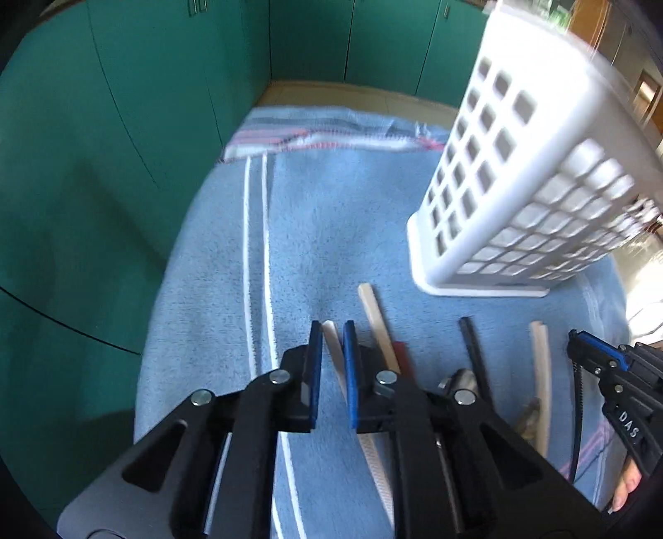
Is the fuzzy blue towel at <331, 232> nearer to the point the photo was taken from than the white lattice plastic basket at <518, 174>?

No

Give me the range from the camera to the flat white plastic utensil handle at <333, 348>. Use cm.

13.3 cm

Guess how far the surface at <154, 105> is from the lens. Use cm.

37.8 cm

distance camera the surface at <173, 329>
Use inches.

5.0 in

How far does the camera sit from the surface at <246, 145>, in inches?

7.7 in

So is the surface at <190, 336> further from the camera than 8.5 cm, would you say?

Yes

